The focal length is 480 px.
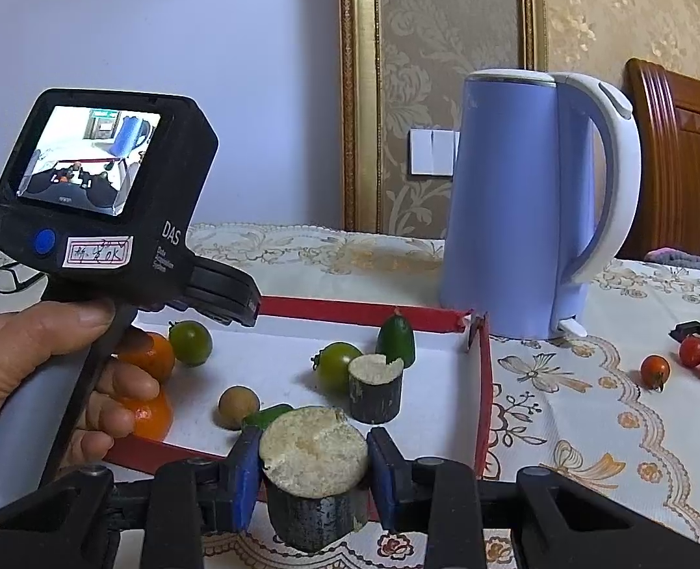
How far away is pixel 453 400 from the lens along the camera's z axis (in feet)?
1.057

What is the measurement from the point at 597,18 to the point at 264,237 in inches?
34.28

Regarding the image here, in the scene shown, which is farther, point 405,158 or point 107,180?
point 405,158

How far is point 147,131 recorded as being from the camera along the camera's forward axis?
0.163 metres

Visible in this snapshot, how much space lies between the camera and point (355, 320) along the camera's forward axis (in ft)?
1.292

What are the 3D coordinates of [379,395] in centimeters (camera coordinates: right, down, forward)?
(1.9, 6.8, 29.2)

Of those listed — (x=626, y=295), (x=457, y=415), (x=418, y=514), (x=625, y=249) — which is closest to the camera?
(x=418, y=514)

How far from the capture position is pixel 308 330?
401 millimetres

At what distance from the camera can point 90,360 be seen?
7.00 inches

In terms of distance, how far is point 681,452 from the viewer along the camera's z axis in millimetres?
258

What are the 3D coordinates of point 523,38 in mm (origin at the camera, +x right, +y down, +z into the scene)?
(348, -490, 834)

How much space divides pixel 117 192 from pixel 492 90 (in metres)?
0.320

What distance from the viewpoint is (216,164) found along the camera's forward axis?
1008mm

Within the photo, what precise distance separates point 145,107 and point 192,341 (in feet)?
0.720

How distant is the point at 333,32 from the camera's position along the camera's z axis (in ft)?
2.991

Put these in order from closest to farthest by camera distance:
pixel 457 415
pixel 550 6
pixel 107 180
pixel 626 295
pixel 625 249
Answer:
pixel 107 180 → pixel 457 415 → pixel 626 295 → pixel 550 6 → pixel 625 249

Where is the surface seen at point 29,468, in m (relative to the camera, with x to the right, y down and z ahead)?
(-0.123, 0.069, 0.148)

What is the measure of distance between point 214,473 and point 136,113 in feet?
0.451

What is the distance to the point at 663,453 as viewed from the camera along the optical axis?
261 mm

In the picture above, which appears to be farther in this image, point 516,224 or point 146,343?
point 516,224

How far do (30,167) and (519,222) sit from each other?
0.348 meters

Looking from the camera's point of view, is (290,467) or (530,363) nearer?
(290,467)

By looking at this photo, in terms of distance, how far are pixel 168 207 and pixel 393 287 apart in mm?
376
